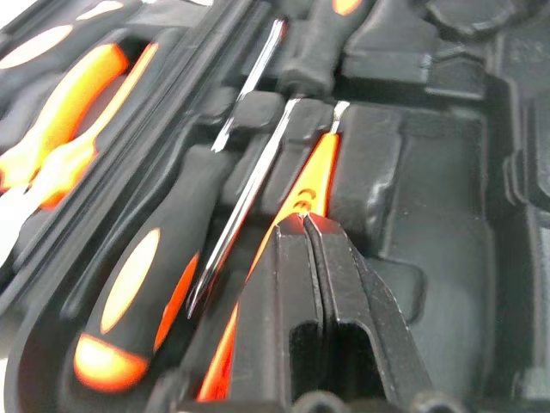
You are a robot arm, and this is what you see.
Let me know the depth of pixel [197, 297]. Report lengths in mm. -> Approximately 111 mm.
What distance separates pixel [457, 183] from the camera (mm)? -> Approximately 121 mm.
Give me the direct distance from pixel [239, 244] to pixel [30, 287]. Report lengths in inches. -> Approximately 2.7 in.
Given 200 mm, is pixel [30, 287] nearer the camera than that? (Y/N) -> Y.
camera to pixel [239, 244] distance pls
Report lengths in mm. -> Approximately 118 mm.
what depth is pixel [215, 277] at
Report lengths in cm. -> Approximately 11.3 cm.
